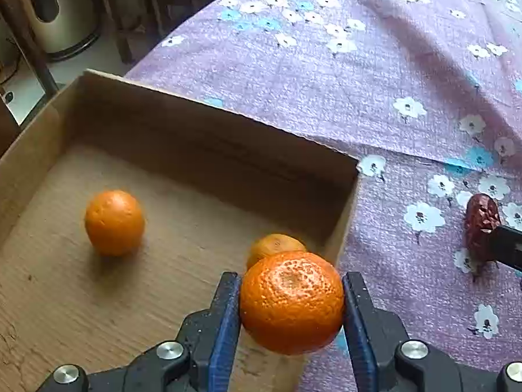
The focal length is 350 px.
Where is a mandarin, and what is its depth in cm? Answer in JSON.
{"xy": [292, 301], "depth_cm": 10.2}
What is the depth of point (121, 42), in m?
1.35
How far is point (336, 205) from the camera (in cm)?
21.3
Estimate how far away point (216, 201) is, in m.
0.21
